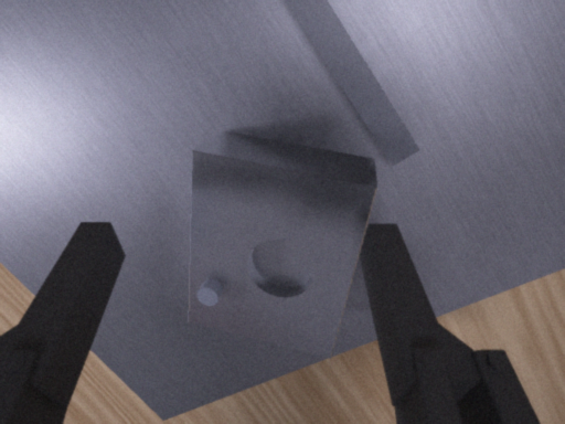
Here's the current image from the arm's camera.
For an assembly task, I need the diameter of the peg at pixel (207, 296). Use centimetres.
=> 1 cm
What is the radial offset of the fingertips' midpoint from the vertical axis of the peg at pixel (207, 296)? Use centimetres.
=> 5 cm
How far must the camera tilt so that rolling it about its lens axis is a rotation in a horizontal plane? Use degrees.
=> 27°
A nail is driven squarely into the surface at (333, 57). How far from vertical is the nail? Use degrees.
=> 0°
